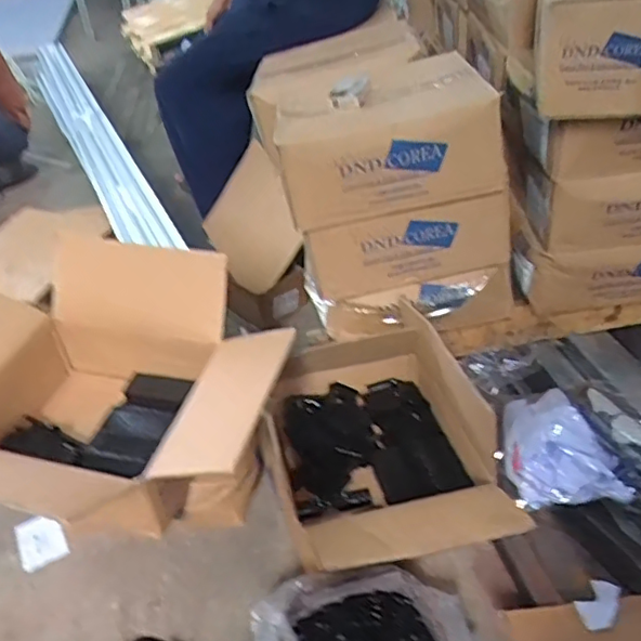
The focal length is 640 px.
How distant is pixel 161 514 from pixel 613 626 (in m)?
0.598

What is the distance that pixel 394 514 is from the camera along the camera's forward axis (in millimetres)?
813

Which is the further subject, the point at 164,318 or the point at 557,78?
the point at 164,318

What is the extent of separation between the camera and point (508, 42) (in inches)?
42.26

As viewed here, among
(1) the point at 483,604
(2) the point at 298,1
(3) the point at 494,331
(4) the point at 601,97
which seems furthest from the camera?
(2) the point at 298,1

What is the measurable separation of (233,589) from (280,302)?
0.677 meters

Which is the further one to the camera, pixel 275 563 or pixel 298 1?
pixel 298 1

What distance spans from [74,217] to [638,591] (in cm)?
136.7

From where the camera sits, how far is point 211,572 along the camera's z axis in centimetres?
95.5

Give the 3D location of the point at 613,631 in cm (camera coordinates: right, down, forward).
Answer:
(36.9, 39.3, 79.9)

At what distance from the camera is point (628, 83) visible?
2.537ft

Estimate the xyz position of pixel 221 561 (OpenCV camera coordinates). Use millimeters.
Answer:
(-152, 369, 967)

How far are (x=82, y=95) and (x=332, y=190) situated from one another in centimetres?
164.9

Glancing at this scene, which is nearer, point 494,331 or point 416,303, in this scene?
point 416,303

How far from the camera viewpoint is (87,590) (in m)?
0.953

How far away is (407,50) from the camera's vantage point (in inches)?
44.26

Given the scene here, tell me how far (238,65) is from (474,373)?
80.7 cm

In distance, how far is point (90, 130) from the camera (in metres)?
1.979

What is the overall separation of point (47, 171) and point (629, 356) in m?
1.860

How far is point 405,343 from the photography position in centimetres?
108.0

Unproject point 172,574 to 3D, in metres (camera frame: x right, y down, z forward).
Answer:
(-0.224, 0.385, 0.956)

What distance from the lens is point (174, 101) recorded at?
4.464ft

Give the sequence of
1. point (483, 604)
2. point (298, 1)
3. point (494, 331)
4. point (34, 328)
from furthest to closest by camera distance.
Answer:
point (298, 1) → point (494, 331) → point (34, 328) → point (483, 604)
